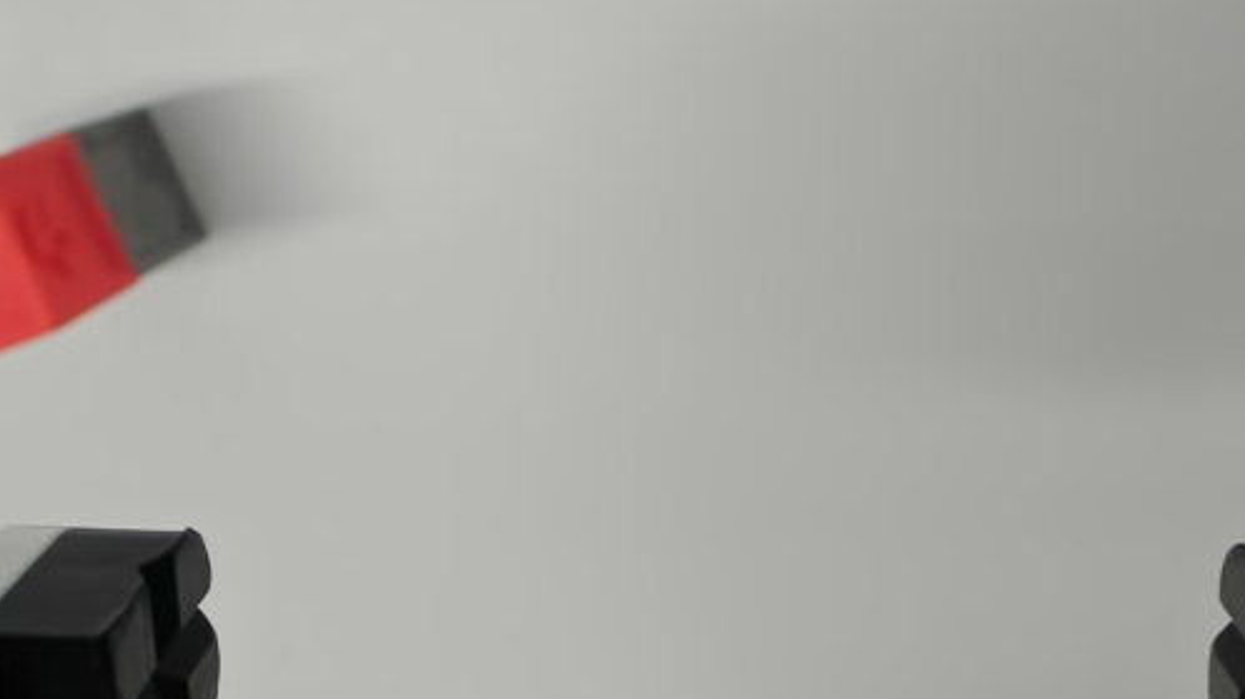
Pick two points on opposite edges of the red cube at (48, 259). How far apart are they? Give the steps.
Physical size ≈ 5.3 cm
Opposite edges: (9, 153), (71, 320)
Apparent size = √((71 - 9)² + (320 - 153)²) = 178 px
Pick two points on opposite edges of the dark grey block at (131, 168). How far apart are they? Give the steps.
Physical size ≈ 5.0 cm
Opposite edges: (108, 121), (174, 253)
Apparent size = √((174 - 108)² + (253 - 121)²) = 148 px
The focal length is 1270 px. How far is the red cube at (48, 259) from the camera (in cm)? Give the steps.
Distance from the camera = focal length × physical size / apparent size = 1270 × 5.3 / 178 = 37.8 cm
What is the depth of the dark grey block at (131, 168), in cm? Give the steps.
Distance from the camera = focal length × physical size / apparent size = 1270 × 5.0 / 148 = 42.9 cm
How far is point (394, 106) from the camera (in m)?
0.466
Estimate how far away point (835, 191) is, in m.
0.468
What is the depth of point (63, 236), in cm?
39.4
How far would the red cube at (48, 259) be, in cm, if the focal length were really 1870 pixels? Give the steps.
Distance from the camera = focal length × physical size / apparent size = 1870 × 5.3 / 178 = 55.7 cm
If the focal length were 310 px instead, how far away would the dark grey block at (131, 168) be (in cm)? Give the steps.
Distance from the camera = focal length × physical size / apparent size = 310 × 5.0 / 148 = 10.5 cm
